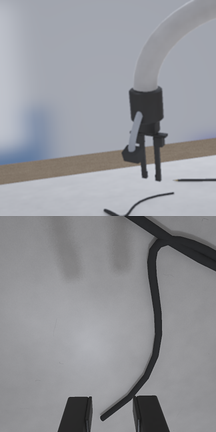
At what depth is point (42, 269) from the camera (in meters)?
0.13

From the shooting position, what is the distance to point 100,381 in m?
0.19

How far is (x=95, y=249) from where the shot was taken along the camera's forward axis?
0.422 ft

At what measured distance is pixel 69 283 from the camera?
138mm

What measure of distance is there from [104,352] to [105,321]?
0.107ft

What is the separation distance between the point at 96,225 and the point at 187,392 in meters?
0.20

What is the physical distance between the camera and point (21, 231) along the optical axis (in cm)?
11.8

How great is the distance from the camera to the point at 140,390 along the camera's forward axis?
8.09 inches

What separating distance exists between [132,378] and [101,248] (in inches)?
5.18

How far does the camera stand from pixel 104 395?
0.20 metres

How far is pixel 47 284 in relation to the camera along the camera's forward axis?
136 millimetres

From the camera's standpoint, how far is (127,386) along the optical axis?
0.20 meters

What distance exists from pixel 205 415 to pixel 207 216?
23.5 centimetres

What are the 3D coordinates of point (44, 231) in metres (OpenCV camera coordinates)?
(-0.040, -0.059, 0.119)

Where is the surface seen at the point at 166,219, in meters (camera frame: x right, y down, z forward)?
(0.039, -0.070, 0.125)

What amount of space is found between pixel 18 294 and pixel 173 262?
117 millimetres

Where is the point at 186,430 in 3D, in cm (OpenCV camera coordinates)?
(10.7, 14.6, 25.8)

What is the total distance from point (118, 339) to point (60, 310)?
0.06m
